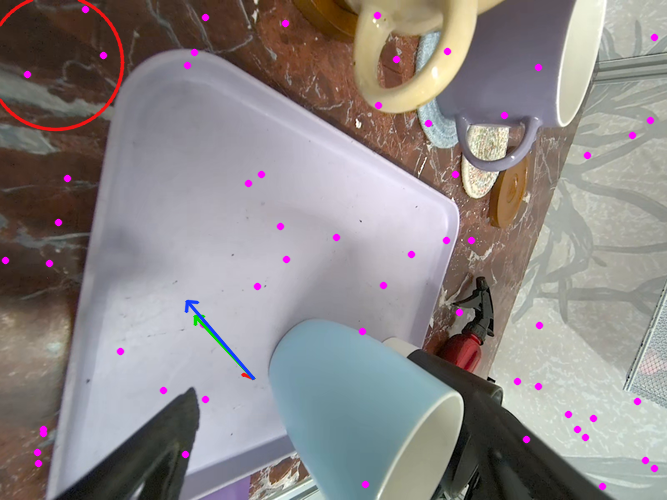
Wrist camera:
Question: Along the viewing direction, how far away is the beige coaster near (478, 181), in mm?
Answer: 337mm.

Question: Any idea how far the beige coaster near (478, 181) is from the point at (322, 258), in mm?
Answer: 240mm.

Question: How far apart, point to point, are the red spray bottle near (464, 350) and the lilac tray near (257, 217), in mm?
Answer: 355mm.

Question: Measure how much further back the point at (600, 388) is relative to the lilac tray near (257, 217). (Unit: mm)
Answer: 425mm.

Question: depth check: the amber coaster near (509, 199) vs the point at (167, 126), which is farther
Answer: The amber coaster near (509, 199).

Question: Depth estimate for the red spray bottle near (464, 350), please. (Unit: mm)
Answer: 392mm.

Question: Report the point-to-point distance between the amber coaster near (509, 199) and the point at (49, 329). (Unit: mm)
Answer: 493mm.

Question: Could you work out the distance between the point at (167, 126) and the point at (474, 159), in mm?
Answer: 209mm.

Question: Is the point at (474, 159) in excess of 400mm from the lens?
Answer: Nope.

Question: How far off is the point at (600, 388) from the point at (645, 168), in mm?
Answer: 442mm.

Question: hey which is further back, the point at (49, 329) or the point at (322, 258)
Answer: The point at (322, 258).

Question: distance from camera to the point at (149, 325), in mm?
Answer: 136mm.

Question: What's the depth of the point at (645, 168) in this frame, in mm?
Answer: 592mm.

